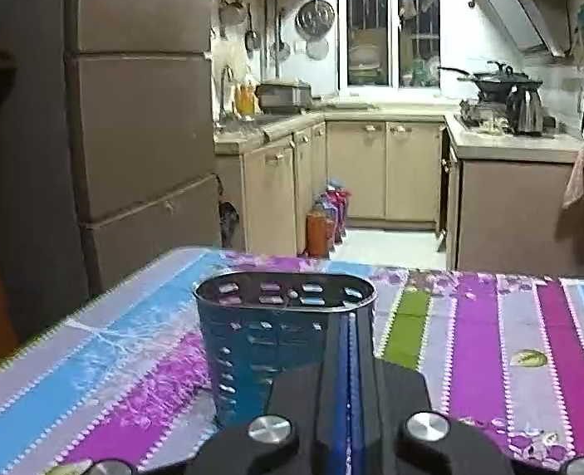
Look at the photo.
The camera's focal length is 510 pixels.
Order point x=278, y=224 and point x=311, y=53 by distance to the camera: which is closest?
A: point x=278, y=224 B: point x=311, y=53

A

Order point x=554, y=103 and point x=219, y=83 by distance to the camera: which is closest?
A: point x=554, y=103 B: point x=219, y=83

A

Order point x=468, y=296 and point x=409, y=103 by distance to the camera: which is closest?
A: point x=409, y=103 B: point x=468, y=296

B

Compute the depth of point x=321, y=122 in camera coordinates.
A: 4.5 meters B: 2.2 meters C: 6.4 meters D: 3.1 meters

D

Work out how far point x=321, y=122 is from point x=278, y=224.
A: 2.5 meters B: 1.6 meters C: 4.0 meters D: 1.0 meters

D

